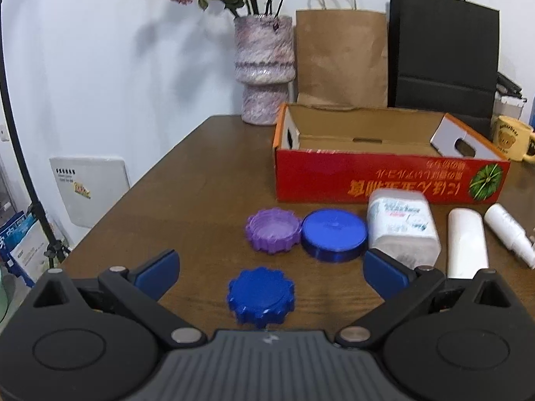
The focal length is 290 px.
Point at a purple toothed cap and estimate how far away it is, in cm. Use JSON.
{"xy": [272, 230], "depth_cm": 27.4}
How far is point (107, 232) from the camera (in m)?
0.301
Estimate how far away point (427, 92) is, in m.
0.534
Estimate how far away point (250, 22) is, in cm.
51.7
